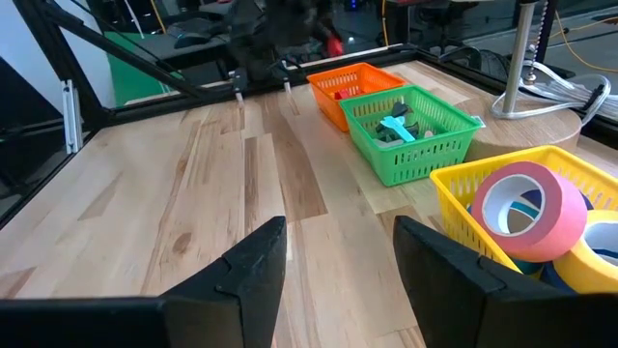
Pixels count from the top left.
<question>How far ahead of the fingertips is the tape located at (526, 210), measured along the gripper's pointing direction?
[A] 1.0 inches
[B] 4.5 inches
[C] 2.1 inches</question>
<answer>[B]</answer>
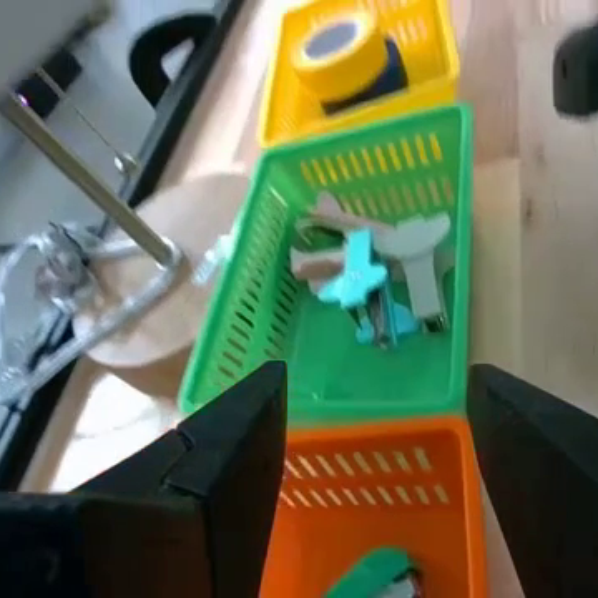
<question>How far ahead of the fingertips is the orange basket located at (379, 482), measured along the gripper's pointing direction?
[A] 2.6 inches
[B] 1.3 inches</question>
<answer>[A]</answer>
